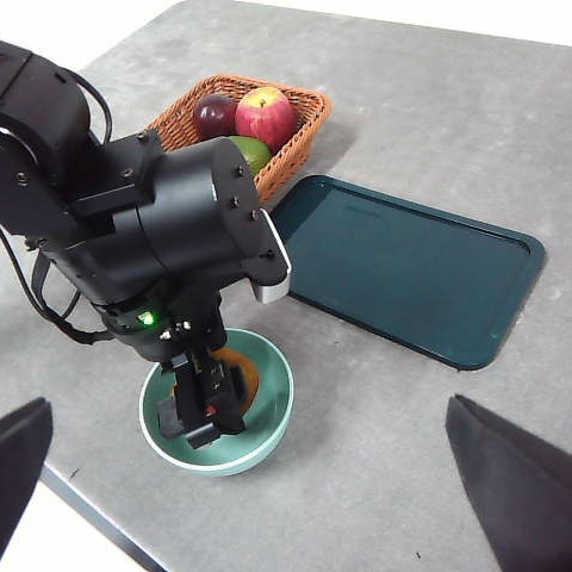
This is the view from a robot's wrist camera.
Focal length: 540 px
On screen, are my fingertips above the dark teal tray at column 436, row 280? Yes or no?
No.
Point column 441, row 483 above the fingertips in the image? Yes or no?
No.
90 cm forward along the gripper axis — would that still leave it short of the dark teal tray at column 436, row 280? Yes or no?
no
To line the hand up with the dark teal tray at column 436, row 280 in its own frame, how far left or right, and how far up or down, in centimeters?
Shift 17.5 cm to the right and 10.6 cm down.
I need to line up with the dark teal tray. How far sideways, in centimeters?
Best guess: 17.5 cm to the right.
